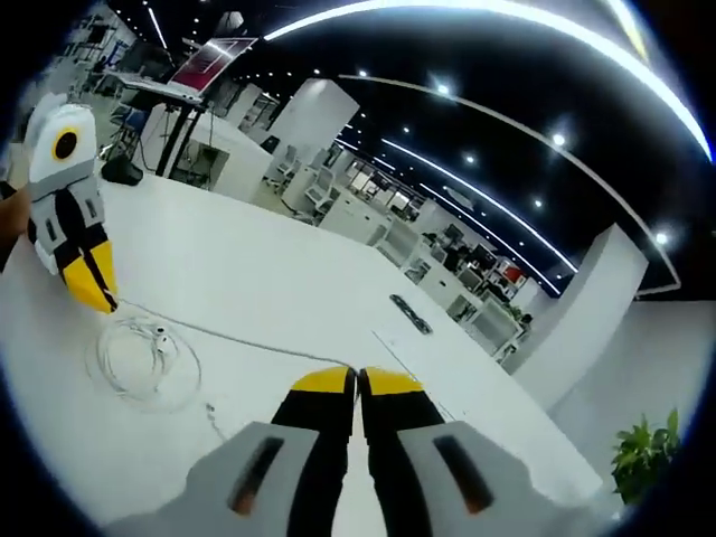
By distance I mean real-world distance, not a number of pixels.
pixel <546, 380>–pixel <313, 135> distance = 538.8 centimeters
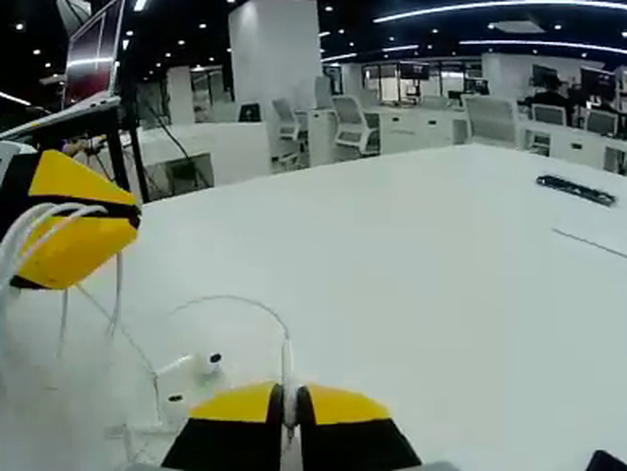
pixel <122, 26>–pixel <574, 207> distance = 85.0 centimeters
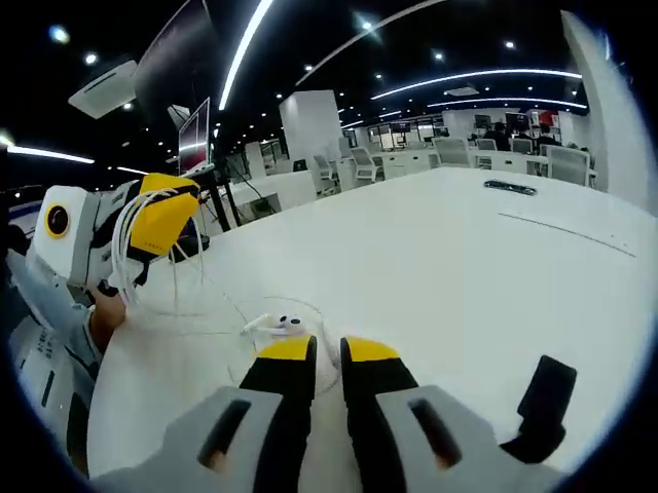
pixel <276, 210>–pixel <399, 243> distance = 190.5 centimeters
